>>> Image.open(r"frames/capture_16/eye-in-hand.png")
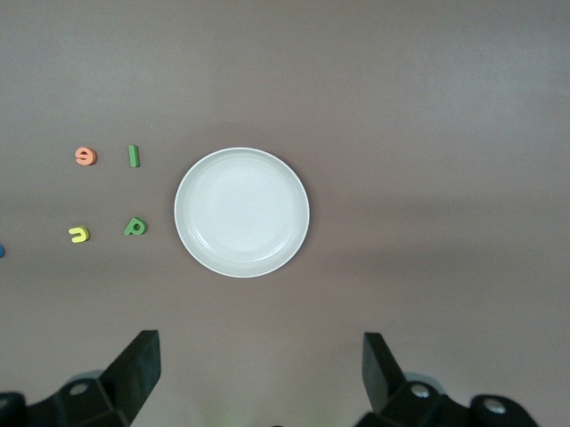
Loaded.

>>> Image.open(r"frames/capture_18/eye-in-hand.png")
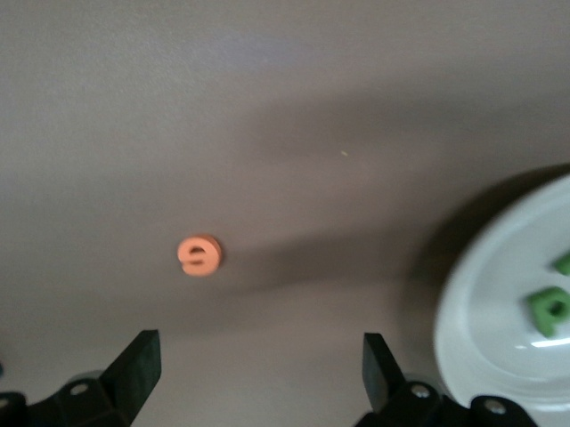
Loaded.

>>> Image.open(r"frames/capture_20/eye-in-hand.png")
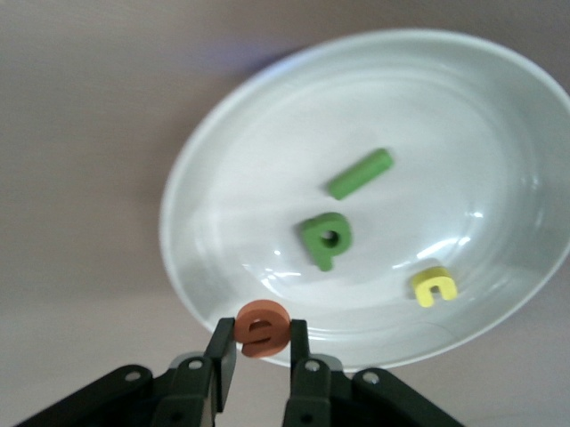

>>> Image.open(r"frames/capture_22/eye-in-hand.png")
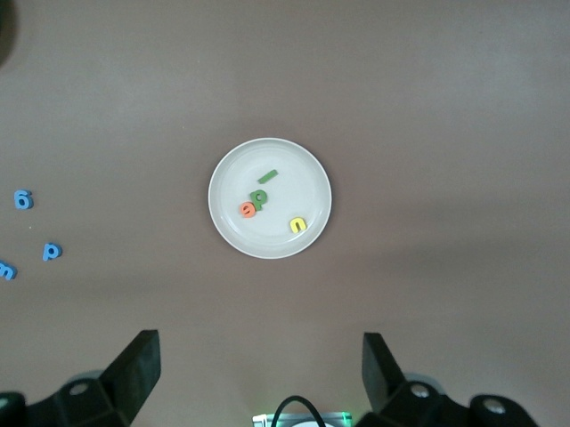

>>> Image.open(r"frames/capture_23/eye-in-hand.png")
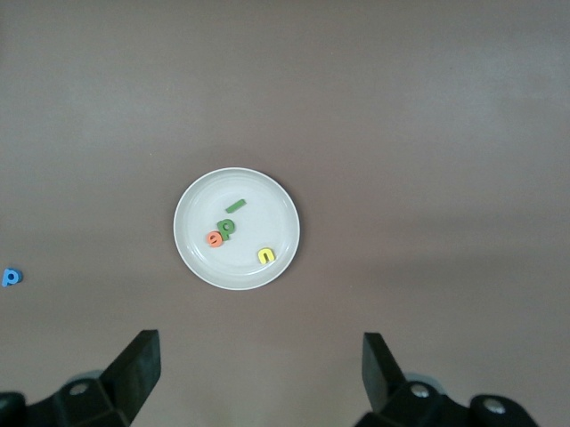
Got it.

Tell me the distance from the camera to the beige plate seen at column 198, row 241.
56.3 cm
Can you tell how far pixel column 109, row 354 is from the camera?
61.6 cm
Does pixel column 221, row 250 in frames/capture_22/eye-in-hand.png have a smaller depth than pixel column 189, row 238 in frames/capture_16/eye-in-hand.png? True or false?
false
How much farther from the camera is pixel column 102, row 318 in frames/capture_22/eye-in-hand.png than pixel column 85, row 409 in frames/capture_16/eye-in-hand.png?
54.3 cm
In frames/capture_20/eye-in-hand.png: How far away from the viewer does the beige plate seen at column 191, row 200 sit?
15.5 cm
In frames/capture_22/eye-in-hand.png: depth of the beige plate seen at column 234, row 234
58.2 cm
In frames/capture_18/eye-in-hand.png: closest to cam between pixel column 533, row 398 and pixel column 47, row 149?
pixel column 47, row 149
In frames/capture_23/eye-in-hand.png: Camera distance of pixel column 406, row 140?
53.7 cm
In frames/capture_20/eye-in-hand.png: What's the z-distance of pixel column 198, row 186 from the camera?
15.1 cm
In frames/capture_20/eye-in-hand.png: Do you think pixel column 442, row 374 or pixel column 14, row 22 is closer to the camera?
pixel column 14, row 22
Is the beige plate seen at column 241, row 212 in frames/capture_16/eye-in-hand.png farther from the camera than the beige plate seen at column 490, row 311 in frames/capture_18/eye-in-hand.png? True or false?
true
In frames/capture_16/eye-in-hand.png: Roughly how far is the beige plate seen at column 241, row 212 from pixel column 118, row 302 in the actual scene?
26.2 cm
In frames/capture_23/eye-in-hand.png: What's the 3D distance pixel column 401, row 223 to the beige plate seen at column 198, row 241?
33.3 cm
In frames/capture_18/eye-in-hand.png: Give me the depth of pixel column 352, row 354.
24.5 cm
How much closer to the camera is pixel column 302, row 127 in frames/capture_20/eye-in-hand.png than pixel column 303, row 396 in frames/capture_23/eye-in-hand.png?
47.6 cm
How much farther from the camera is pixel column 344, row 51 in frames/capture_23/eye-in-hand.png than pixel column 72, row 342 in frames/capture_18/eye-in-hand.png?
26.5 cm
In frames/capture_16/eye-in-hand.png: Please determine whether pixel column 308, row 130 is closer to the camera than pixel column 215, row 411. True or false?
true
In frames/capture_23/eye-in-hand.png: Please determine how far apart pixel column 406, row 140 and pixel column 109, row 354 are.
63.2 cm
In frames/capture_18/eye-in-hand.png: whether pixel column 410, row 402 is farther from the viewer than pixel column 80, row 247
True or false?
false
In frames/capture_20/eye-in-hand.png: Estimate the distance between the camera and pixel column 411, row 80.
13.8 cm
